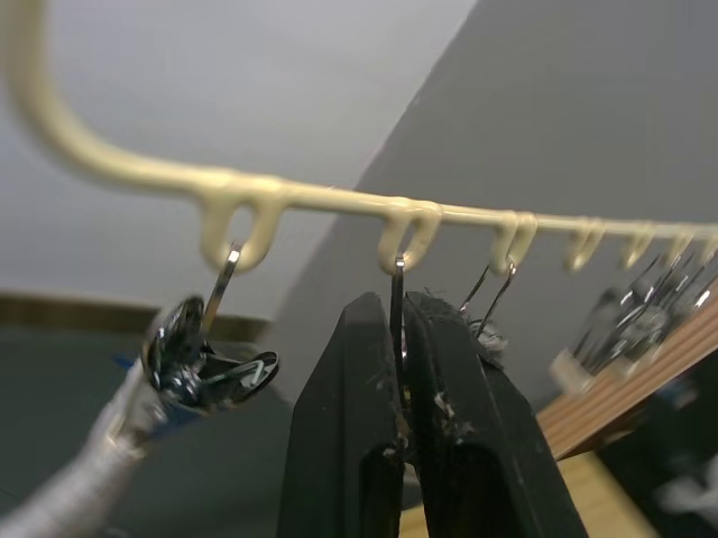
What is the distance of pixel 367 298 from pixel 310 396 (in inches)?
0.98

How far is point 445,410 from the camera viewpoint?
6.3 centimetres

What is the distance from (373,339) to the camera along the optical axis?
0.245 feet

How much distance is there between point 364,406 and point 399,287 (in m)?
0.044

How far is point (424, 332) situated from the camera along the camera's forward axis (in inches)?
3.04

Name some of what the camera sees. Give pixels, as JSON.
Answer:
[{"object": "metal clip", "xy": [398, 325]}]

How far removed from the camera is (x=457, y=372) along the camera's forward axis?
6.8cm

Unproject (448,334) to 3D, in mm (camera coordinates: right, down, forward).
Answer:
(16, 12, 76)

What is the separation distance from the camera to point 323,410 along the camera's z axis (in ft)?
0.217

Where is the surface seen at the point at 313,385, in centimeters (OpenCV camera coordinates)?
(-0.7, 2.0, 7.2)

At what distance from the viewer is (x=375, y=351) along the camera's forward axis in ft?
0.237

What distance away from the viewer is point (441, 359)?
71 mm

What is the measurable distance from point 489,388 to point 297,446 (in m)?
0.030

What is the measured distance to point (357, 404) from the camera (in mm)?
64
